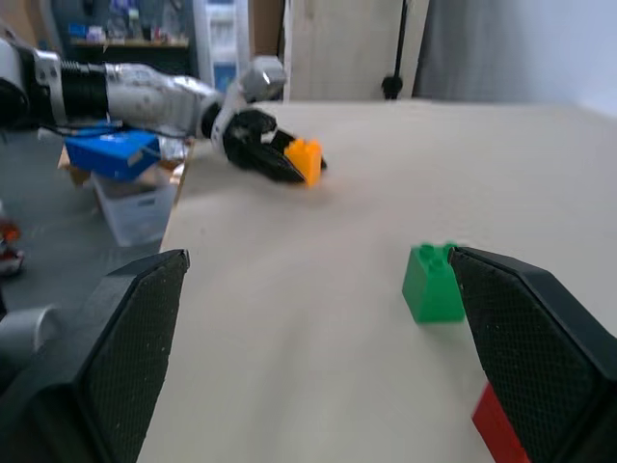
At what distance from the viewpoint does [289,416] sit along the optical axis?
17.9cm

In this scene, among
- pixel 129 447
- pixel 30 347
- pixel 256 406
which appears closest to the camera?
pixel 129 447

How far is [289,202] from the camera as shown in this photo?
355 mm

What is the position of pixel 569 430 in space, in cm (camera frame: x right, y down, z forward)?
(4.3, 3.2, 6.1)

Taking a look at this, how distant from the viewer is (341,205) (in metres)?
0.354

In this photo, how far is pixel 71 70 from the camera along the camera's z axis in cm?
36.6

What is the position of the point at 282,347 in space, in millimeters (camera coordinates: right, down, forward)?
(-11, 65, 213)

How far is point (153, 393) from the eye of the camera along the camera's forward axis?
3.06 inches

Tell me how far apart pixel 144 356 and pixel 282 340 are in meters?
0.151

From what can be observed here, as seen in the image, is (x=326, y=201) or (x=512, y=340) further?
(x=326, y=201)

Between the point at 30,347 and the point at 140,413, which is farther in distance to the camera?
the point at 30,347

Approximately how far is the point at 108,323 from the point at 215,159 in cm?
38.8

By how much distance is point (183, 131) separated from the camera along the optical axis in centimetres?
43.3

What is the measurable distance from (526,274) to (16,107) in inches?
16.17

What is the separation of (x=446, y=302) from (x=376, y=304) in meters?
0.044

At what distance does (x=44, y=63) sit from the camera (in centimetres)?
35.4

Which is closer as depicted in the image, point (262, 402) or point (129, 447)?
point (129, 447)

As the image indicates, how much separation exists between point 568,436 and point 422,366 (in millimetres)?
151

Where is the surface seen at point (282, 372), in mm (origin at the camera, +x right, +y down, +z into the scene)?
(-11, 74, 199)

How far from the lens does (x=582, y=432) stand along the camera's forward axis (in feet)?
0.195

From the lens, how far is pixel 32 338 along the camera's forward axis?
13.88 inches

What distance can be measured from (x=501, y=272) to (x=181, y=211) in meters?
0.299

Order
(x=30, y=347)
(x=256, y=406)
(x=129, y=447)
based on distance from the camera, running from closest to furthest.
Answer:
(x=129, y=447), (x=256, y=406), (x=30, y=347)
